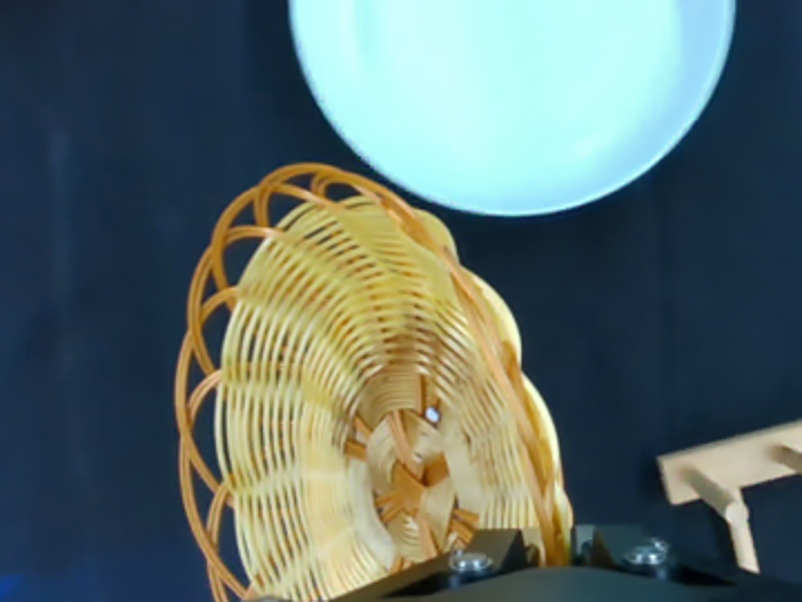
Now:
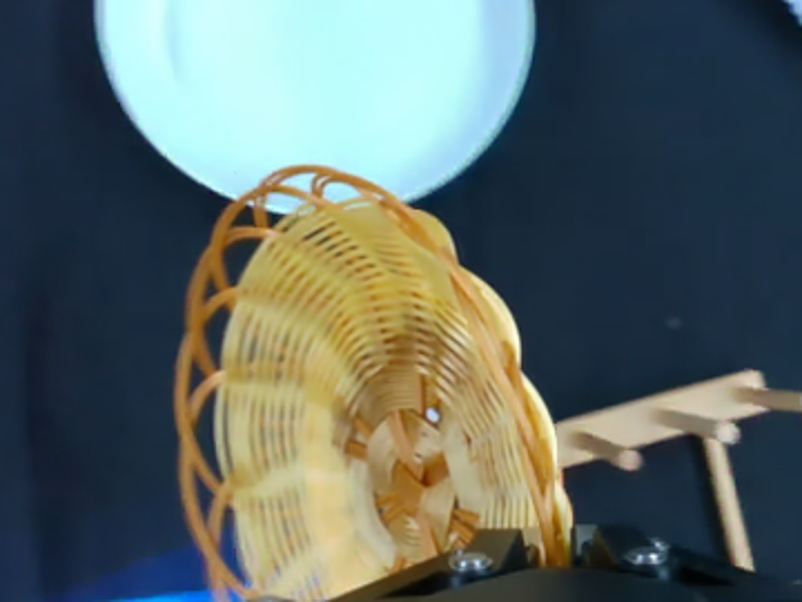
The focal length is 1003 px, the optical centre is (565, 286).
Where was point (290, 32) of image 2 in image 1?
[480, 18]
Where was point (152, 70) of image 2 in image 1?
[344, 60]
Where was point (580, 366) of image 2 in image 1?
[779, 373]
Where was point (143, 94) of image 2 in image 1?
[336, 86]
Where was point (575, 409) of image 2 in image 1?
[772, 419]
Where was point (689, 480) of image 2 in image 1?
out of view
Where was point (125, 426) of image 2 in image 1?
hidden
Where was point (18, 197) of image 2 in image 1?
[212, 190]
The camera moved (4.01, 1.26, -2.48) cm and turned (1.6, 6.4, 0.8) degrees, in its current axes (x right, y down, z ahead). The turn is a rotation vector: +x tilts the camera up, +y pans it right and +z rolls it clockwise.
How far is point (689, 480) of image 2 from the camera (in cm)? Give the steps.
In image 1: out of view, so can't triangulate
Depth by eye ≈ 52.5 cm
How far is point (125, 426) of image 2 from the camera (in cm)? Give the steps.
In image 1: hidden, so can't triangulate
Depth by eye ≈ 47.9 cm
